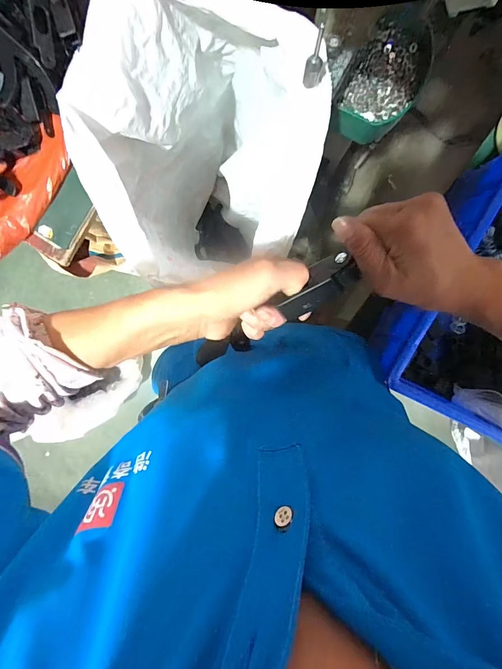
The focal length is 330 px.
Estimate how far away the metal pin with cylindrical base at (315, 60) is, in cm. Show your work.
Edges: (322, 22), (310, 89)
Real size ~ 5.7 cm
Size in the image = sqrt((322 - 310)**2 + (89 - 22)**2) = 68 px
Depth = focal length * real size / size in the image = 330 * 5.7 / 68 = 27.7 cm
